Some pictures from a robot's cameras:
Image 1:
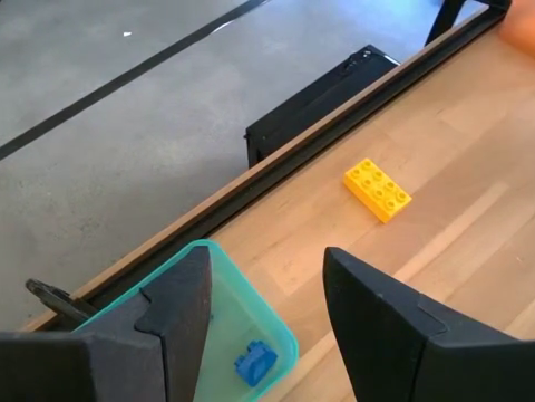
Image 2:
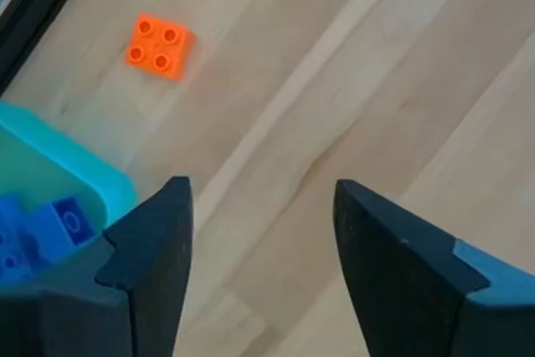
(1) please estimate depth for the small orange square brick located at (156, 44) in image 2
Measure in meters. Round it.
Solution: 0.27 m
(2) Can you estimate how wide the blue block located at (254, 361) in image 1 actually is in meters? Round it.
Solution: 0.02 m
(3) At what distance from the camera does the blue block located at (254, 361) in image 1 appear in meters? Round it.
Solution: 0.27 m
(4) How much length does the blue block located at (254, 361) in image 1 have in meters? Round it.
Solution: 0.03 m
